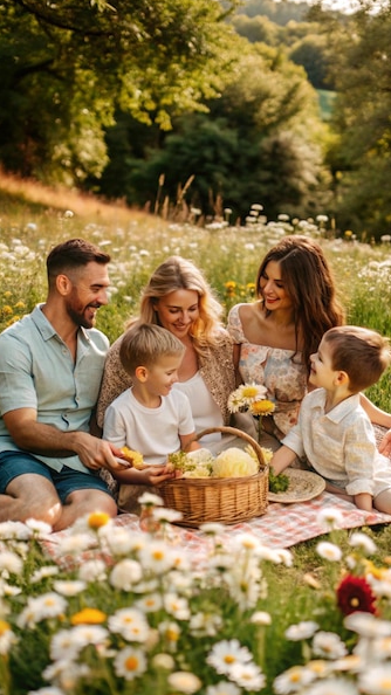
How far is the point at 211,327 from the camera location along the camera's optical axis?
4.84m

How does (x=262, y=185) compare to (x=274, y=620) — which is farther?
(x=262, y=185)

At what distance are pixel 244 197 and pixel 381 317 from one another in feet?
77.2

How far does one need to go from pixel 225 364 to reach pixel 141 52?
452 inches

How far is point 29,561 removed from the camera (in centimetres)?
316

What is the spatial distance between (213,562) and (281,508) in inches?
85.6

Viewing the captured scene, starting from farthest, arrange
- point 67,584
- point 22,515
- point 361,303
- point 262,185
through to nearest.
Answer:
1. point 262,185
2. point 361,303
3. point 22,515
4. point 67,584

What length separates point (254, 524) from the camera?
13.5 ft

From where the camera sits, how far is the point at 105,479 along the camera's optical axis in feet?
14.6

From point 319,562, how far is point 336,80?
82.5 feet

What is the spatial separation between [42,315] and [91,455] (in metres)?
0.89

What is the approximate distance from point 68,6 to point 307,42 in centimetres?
4776

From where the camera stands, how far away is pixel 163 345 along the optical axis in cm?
409

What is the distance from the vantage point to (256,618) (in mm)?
2011

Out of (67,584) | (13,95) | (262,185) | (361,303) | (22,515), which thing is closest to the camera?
(67,584)

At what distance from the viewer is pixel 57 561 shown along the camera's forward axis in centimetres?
294

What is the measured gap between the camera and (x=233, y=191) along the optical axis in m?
29.2

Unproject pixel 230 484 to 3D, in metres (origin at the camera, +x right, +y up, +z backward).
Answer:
(0.17, -0.67, -3.88)

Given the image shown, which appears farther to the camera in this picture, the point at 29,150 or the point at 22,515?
the point at 29,150

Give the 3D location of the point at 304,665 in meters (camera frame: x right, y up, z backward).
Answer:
(0.30, -0.87, -2.19)

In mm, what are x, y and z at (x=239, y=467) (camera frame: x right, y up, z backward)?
(218, -597, -3991)

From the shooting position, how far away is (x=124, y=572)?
2.04 metres

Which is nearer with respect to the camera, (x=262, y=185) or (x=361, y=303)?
(x=361, y=303)
